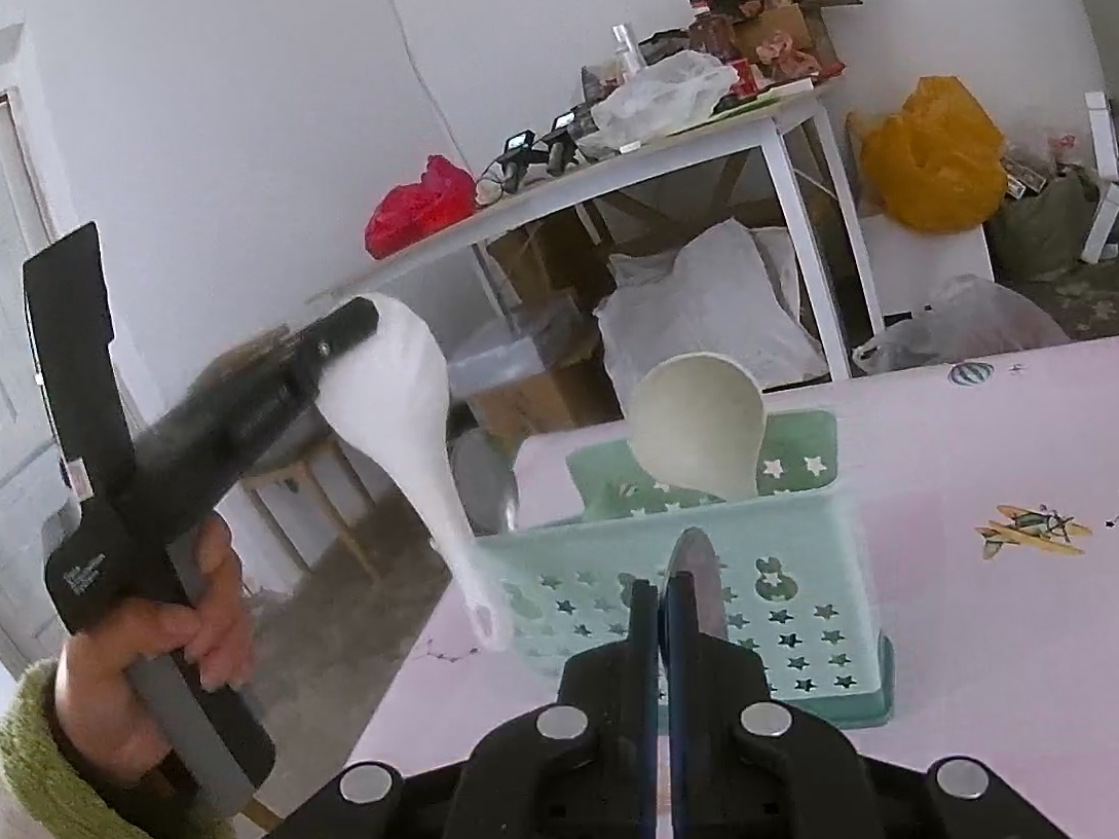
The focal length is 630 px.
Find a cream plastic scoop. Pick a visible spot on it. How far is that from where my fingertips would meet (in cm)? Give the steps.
Where the fingertips would meet: pixel (660, 619), depth ≈ 12.9 cm
Cream plastic scoop: pixel (700, 423), depth ≈ 25.6 cm
Ahead = object depth − fingertip depth = 25.6 − 12.9 = 12.7 cm
Right of the fingertips ≈ 1.7 cm
Down from the fingertips ≈ -4.5 cm
Straight-line distance = √(ahead² + right² + down²) = √(12.7² + 1.7² + (-4.5)²) = 13.6 cm
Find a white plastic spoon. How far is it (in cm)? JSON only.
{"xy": [398, 391], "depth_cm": 27.6}
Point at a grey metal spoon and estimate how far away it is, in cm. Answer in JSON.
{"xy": [482, 485], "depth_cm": 30.9}
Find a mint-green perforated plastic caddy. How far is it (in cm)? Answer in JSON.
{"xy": [797, 598], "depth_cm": 23.5}
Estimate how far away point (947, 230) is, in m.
1.502
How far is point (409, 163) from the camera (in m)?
2.256
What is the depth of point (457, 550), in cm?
27.1
